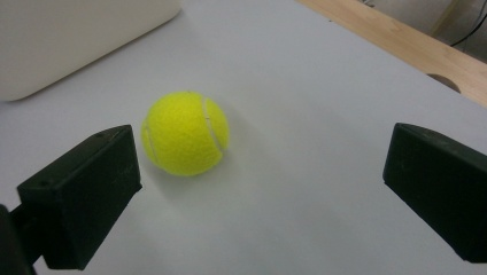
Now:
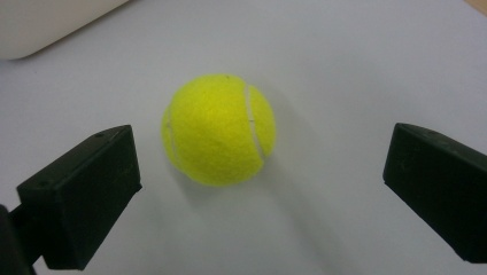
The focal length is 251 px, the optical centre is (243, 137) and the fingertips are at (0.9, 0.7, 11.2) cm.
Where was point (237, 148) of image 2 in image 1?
[197, 137]
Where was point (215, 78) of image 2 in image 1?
[180, 93]
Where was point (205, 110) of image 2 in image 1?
[172, 112]
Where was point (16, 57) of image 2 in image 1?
[17, 98]
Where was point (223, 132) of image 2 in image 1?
[186, 125]
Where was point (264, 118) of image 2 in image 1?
[217, 117]
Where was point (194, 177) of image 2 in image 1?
[168, 166]
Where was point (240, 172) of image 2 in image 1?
[202, 157]
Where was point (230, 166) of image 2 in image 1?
[194, 152]
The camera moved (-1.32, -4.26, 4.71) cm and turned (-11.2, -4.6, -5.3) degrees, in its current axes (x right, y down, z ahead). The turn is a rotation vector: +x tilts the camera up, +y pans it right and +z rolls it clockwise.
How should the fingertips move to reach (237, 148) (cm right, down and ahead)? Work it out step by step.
Same point in image 1: (197, 137)
Lens distortion: small
With the camera's turn undone = (197, 137) rotated by (11.2, 4.6, 5.3) degrees = (219, 84)
Disparity in y = 84 - 148 = -64 px
Pixels from centre = 84 - 137 = -53 px
Depth = (focal length · move down - pixels from centre · move ahead) / disparity = (251 · (-4.26) - (-53) · 4.71) / (-64) = (-1069.26 - (-249.63)) / (-64) = -819.63 / (-64) = 12.8 cm
Right of the camera = (x - centre x) · depth / focal length = (237 - 243) · 12.8 / 251 = -0.3 cm
Down from the camera = (y - centre y) · depth / focal length = (148 - 137) · 12.8 / 251 = 0.6 cm
From the fingertips = (right, down, depth) - fingertips = (-0.3, 0.6, 12.8) - (0.9, 0.7, 11.2) = (-1.2, -0.1, 1.6) cm
Between the fingers? no
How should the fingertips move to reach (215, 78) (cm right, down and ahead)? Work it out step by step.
Same point in image 1: (180, 93)
Lens distortion: small
With the camera's turn undone = (180, 93) rotated by (11.2, 4.6, 5.3) degrees = (205, 36)
Disparity in y = 36 - 78 = -42 px
Pixels from centre = 36 - 137 = -101 px
Depth = (focal length · move down - pixels from centre · move ahead) / disparity = (251 · (-4.26) - (-101) · 4.71) / (-42) = (-1069.26 - (-475.71)) / (-42) = -593.55 / (-42) = 14.1 cm
Right of the camera = (x - centre x) · depth / focal length = (215 - 243) · 14.1 / 251 = -1.6 cm
Down from the camera = (y - centre y) · depth / focal length = (78 - 137) · 14.1 / 251 = -3.3 cm
From the fingertips = (right, down, depth) - fingertips = (-1.6, -3.3, 14.1) - (0.9, 0.7, 11.2) = (-2.5, -4.0, 2.9) cm
Between the fingers? no
